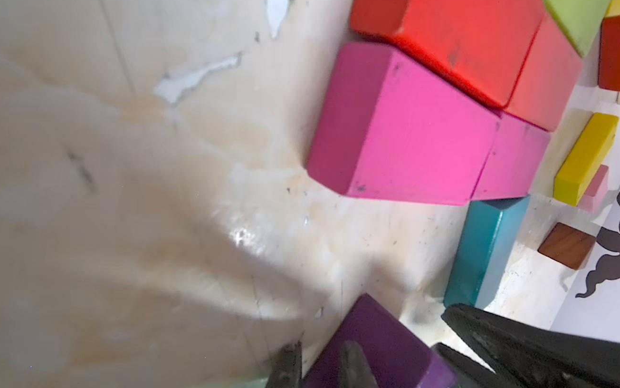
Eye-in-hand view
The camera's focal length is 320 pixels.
> For this image, determine the depth of the surface at 439,53.
around 67 mm
> Which lies at the greater depth: the surface at 386,364 or the surface at 382,62?
the surface at 386,364
> Relative to the camera, is the surface at 234,215 nearer than the surface at 558,364? (yes/no)
yes
> Give me the range from the camera to the surface at 12,231.
around 46 mm
> Given 100 mm, is the surface at 319,12 nearer the camera than that? (yes/no)
yes
> What's the length of the vector from the surface at 386,364 to the surface at 558,364?
around 77 mm
> I want to know how far the surface at 319,12 is from the surface at 12,231.
around 61 mm
